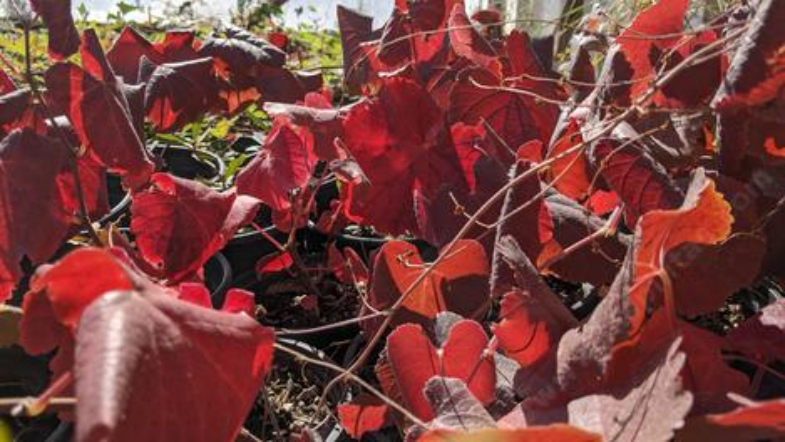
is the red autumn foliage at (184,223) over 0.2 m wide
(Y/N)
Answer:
N
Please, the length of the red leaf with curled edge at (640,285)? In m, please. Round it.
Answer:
0.15 m
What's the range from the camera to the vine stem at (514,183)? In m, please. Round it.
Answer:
0.86 m
